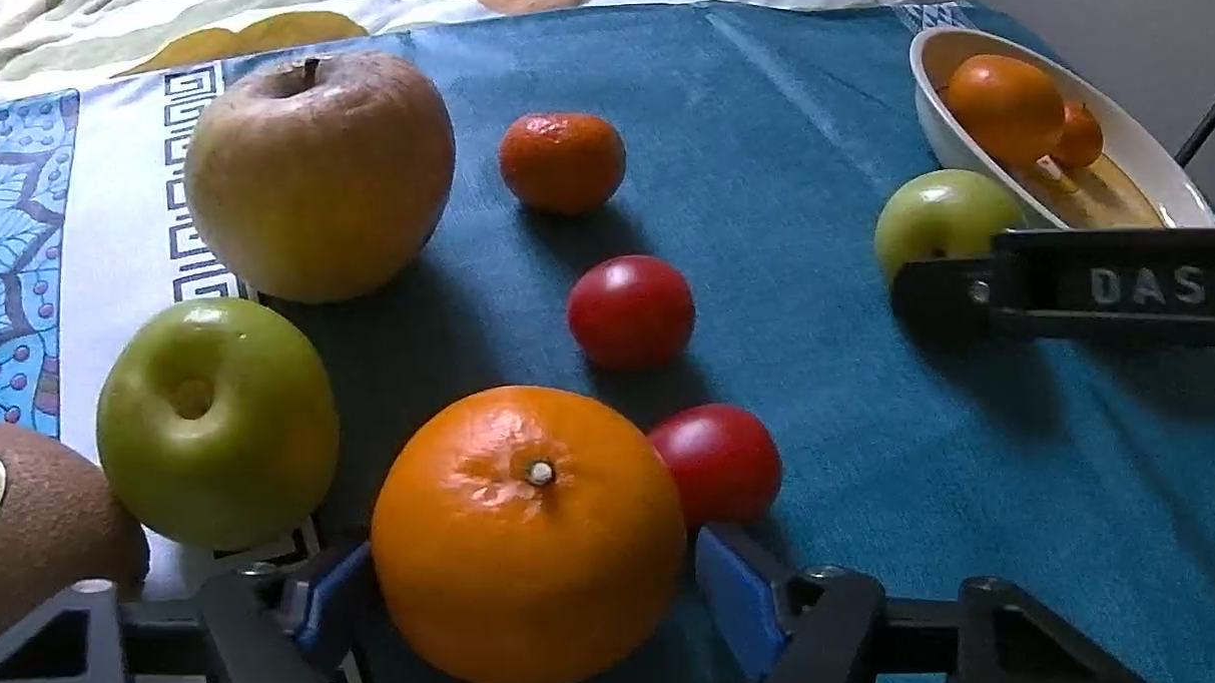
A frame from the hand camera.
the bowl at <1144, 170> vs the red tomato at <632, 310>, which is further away Looks like the bowl.
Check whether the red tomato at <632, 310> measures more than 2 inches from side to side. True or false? False
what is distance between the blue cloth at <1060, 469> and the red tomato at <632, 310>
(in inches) Just about 6.0 inches.
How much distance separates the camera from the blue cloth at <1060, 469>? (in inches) Roughly 7.8 inches.
